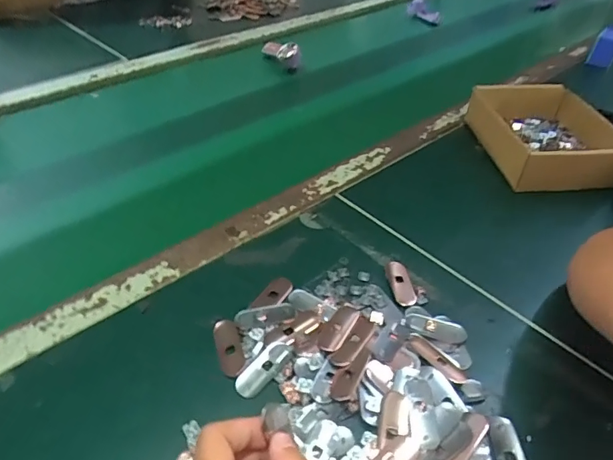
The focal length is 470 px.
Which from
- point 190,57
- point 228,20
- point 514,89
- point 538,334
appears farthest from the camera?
point 228,20

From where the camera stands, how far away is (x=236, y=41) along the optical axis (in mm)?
871

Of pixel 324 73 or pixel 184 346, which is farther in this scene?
pixel 324 73

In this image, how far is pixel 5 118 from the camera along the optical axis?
2.159 feet

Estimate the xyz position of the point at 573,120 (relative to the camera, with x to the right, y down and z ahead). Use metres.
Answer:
(0.349, -0.142, 0.613)

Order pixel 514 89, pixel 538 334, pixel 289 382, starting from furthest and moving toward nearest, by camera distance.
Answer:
1. pixel 514 89
2. pixel 538 334
3. pixel 289 382

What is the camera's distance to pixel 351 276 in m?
0.425

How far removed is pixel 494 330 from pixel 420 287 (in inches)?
2.75

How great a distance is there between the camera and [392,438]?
31.1 centimetres

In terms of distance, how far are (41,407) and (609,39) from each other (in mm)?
1035

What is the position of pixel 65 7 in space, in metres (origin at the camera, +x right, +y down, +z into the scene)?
(-0.513, -0.474, 0.998)

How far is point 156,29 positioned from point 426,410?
2.898 feet

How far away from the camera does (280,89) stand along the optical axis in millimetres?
832

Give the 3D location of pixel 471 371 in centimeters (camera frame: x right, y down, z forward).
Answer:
(12.6, 10.8, 35.8)

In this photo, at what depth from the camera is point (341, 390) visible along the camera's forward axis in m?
0.335

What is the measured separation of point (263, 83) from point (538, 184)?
0.492 meters

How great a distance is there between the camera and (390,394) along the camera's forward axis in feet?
1.081

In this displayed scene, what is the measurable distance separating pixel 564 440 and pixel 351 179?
32.4 cm

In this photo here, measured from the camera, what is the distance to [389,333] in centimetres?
37.5

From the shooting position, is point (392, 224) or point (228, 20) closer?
point (392, 224)

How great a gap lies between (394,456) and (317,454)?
1.96 inches

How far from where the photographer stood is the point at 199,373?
350 mm

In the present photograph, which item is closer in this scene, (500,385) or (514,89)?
(500,385)
